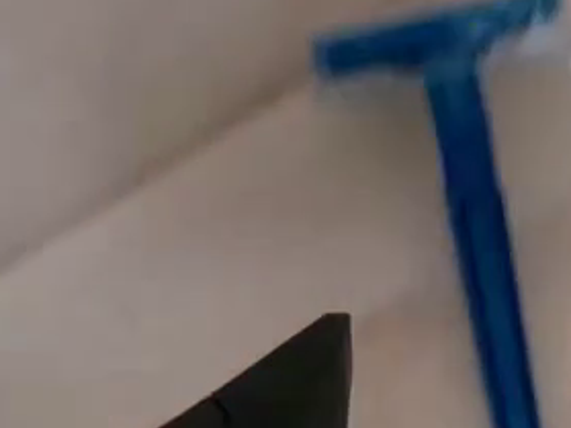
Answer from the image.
* **camera range to the blue razor at (477, 218):** 126 mm
* **distance the spot at pixel (473, 138) to the spot at pixel (107, 39):** 67 mm
* **depth at the spot at pixel (529, 283):** 138 mm
* **lens-to-spot at pixel (393, 353) distance:** 146 mm
* **distance from camera to the spot at pixel (473, 138):** 121 mm
* **measured depth of the spot at pixel (107, 39):** 122 mm
